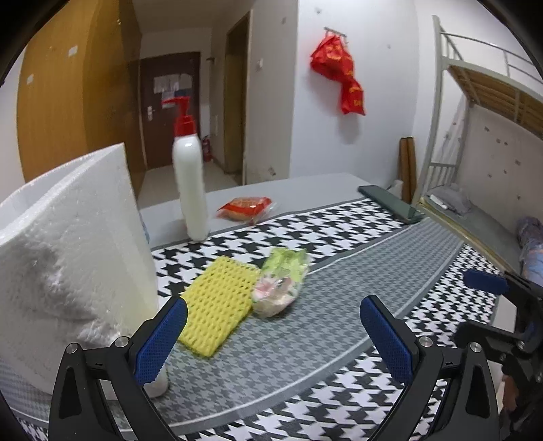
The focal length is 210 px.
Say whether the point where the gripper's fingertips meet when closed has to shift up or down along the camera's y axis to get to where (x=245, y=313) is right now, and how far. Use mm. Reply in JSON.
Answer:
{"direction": "down", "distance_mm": 39}

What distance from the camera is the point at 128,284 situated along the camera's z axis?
12.1 centimetres

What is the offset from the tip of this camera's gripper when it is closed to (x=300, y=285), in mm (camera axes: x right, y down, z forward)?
(27, 14, 70)

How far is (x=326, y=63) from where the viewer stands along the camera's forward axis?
2.995 ft

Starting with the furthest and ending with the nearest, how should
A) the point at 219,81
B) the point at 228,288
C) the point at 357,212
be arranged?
the point at 219,81, the point at 357,212, the point at 228,288

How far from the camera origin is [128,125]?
1794 millimetres

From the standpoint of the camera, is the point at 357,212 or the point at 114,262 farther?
the point at 357,212

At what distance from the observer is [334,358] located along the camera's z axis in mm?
157

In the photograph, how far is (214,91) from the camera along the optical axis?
2.489 meters

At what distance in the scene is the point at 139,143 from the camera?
2.587 metres

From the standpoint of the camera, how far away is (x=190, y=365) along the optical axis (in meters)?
0.145

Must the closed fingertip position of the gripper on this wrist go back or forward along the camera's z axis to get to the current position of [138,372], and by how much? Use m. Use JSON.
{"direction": "back", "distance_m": 0.079}

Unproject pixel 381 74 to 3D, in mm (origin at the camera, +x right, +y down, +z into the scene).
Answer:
(925, -1373, 1191)

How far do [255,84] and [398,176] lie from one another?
5.851 ft

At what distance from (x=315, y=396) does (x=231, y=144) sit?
2819 mm

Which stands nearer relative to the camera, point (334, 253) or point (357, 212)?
point (334, 253)

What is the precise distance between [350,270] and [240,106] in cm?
267.3

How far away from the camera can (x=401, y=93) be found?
138.3 centimetres

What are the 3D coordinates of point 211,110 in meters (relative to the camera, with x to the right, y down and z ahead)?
(-0.983, -2.027, 2.821)

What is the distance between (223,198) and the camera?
1.326 ft

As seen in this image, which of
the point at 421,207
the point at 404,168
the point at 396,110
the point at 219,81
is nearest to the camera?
the point at 421,207

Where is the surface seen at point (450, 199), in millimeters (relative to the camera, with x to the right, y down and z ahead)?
(1270, -261, 1081)

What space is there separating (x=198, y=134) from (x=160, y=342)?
12.532 feet

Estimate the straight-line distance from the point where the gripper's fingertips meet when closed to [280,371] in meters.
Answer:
0.081

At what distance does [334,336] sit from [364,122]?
1.734m

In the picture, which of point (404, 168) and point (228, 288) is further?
point (404, 168)

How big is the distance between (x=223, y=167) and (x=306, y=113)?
190.2 cm
